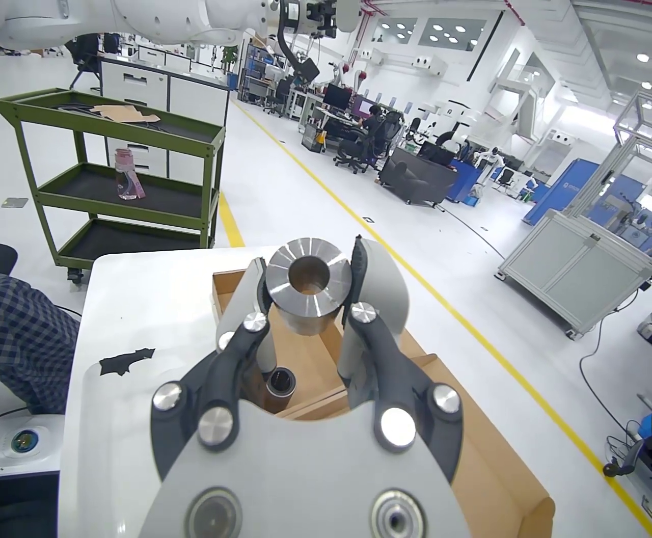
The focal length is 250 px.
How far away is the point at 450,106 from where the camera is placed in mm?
3194

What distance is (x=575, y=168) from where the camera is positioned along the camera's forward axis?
3.227 meters

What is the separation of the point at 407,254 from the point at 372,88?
581.7 centimetres

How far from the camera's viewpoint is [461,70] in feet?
14.805

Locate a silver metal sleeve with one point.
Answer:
[309,286]

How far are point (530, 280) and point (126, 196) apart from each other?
9.813ft

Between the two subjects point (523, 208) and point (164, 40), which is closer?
point (164, 40)

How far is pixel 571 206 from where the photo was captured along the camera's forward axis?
190.0cm

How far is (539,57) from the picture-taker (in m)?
3.827

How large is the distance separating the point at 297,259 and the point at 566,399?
7.076 feet

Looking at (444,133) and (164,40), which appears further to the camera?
(444,133)

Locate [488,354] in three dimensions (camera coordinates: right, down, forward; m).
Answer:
(1.088, 0.598, 1.475)

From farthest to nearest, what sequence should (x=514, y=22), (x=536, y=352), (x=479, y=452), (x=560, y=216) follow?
1. (x=514, y=22)
2. (x=560, y=216)
3. (x=536, y=352)
4. (x=479, y=452)

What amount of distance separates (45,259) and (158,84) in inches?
45.54

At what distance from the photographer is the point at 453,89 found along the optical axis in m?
4.685

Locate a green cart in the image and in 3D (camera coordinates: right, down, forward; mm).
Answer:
(117,168), at (-838, -387, 995)

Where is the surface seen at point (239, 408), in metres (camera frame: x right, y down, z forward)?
(-0.020, 0.039, 0.063)

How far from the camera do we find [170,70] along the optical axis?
1.413 m

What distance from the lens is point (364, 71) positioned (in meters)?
5.925
